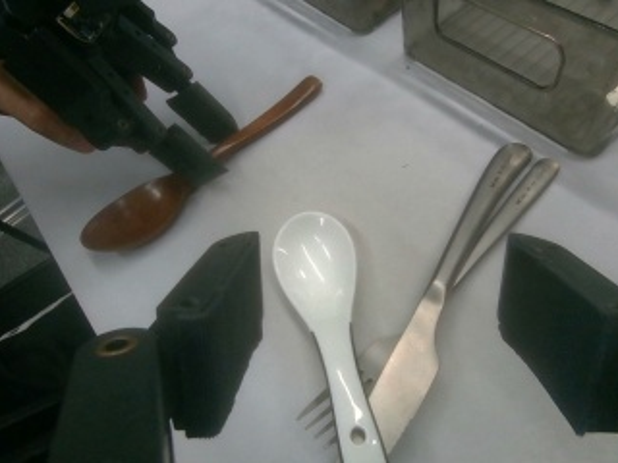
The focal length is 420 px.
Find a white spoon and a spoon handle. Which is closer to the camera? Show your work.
White spoon: at (313, 249), depth ≈ 22.1 cm
Spoon handle: at (342, 379), depth ≈ 17.2 cm
Comparison: 17.2 < 22.1
Closer: spoon handle
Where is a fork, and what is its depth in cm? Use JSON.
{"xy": [535, 182], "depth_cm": 22.9}
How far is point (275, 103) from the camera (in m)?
0.297
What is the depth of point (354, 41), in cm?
31.7
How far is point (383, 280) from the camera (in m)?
0.219
